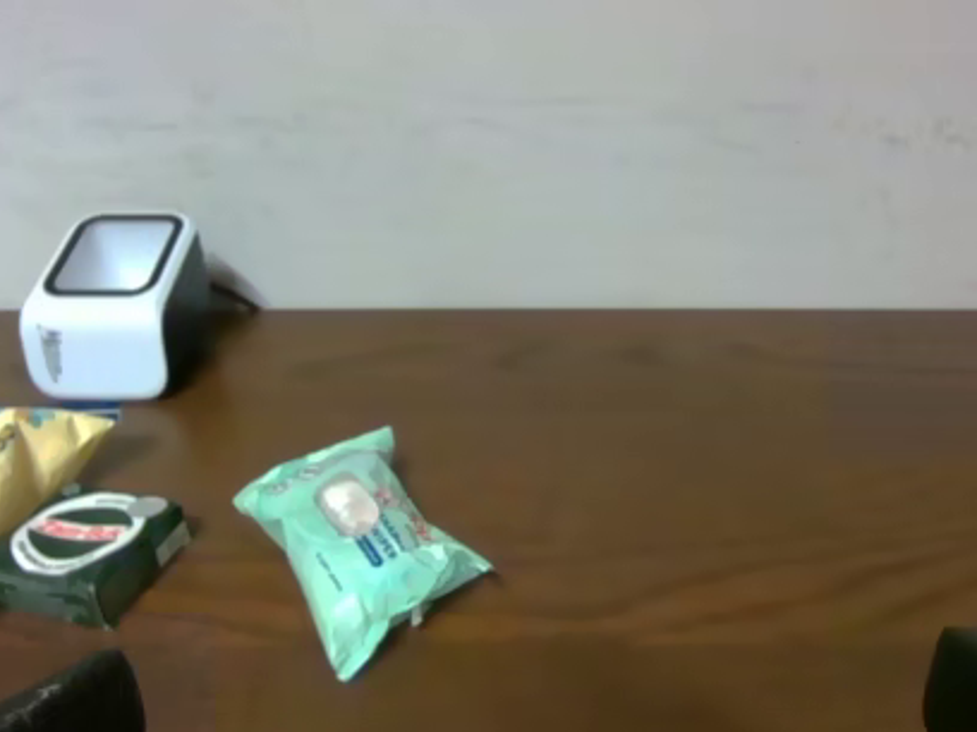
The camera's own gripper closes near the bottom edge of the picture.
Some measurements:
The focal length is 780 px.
**Question:** Current distance from fingertips to the mint-green packet seen at (374, 560)?
**Answer:** 0.227 m

**Question:** How far across, left or right, is the small dark green packet seen at (73, 565) from the jaws?
**Answer:** Left: 0.183 m

**Question:** Where's the white barcode scanner seen at (116, 312) relative to the claw, left or right?
**Answer:** Left

**Question:** Question for the scene: gripper goes 0.41 m ahead in its facing direction — is the small dark green packet seen at (73, 565) still beyond it? Answer yes or no.
**Answer:** No

